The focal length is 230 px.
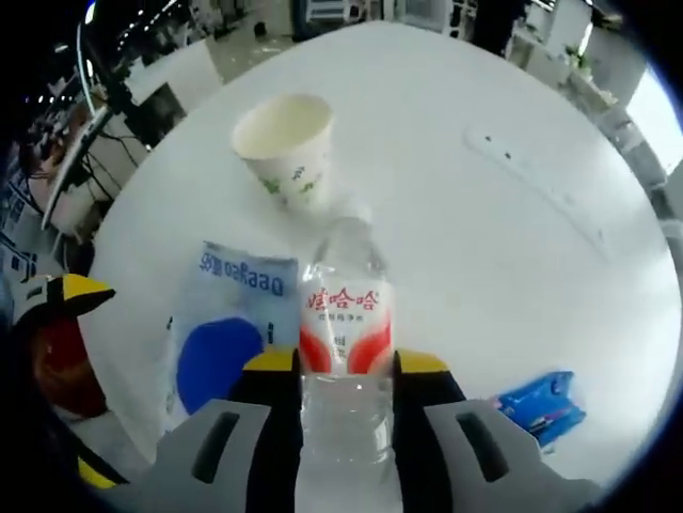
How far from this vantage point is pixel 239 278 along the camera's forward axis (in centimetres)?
15.9

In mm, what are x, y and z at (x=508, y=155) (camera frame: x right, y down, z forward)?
(203, -121, 212)

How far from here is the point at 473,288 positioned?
161 mm

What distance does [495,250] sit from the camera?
171 millimetres

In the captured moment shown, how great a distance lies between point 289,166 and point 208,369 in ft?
0.529

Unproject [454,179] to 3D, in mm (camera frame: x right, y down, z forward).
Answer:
(107, -72, 199)

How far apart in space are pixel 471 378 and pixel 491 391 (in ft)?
0.086

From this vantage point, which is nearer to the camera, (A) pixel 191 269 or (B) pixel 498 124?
(A) pixel 191 269

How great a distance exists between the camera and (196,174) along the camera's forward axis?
22.4 centimetres

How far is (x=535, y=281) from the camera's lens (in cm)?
15.8

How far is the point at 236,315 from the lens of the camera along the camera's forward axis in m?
0.154

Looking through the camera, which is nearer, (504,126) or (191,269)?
(191,269)

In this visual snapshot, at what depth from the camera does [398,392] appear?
7.6 cm

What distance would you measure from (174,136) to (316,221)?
33.6cm

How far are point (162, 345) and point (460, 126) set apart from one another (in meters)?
0.417

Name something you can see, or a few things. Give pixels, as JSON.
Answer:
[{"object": "water bottle", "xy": [344, 321]}]

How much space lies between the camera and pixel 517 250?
0.556ft
